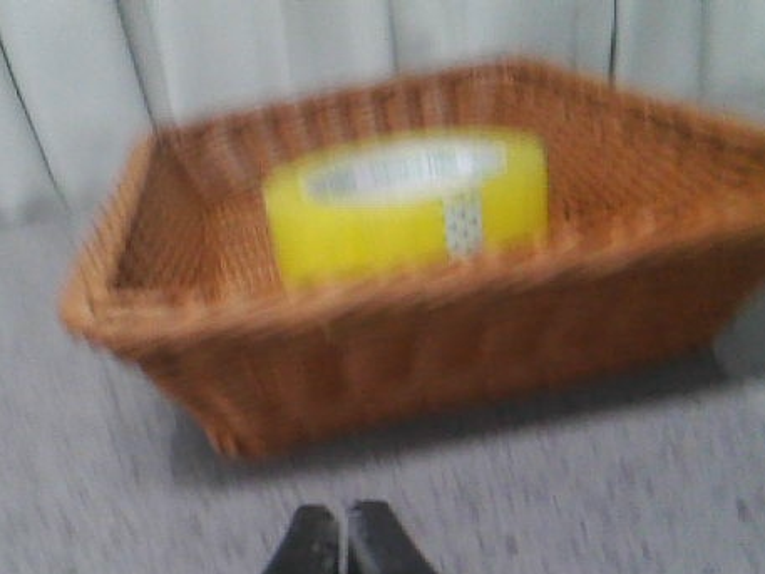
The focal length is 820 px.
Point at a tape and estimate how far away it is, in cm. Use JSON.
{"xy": [405, 205], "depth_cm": 27.9}
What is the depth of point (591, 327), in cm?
24.9
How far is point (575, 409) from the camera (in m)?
0.27
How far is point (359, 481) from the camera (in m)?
0.25
